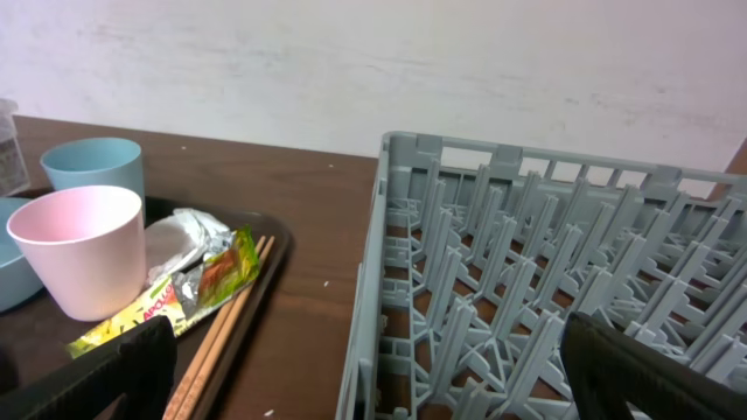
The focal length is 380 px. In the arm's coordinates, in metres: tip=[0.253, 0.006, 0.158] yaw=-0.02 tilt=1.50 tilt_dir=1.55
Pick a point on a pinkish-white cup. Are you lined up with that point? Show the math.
Pinkish-white cup: at (76, 229)
Where the gripper would land if lowered straight down: below the image
Error right in the image ≈ -0.223 m
Error up in the image ≈ 0.178 m
Image right, in the arm's axes = (cos(yaw), sin(yaw)) = (cos(-0.02), sin(-0.02)) = (1.000, -0.020)
Image up, in the arm's axes = (-sin(yaw), cos(yaw)) = (0.020, 1.000)
Move = error right × image right + error up × image up = -0.223 × (1.000, -0.020) + 0.178 × (0.020, 1.000) = (-0.219, 0.182) m
Target = tip + move = (0.253, 0.006) + (-0.219, 0.182) = (0.034, 0.188) m
Distance to move = √((-0.219)² + 0.182²) = 0.285 m
Lined up (within 0.02 m)? 0.285 ≥ 0.02, so no
